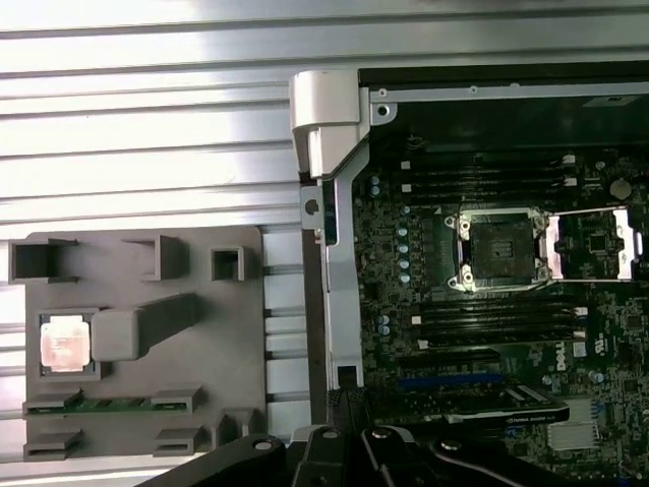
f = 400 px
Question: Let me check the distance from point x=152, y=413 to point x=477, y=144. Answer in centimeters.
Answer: Roughly 36.6 cm

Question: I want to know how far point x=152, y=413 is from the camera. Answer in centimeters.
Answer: Roughly 34.4 cm

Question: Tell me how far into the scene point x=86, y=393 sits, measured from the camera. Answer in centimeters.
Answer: Roughly 36.5 cm

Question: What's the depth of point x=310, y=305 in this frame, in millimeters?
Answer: Roughly 364 mm

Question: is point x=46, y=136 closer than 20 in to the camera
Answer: Yes

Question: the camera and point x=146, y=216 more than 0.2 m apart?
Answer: Yes

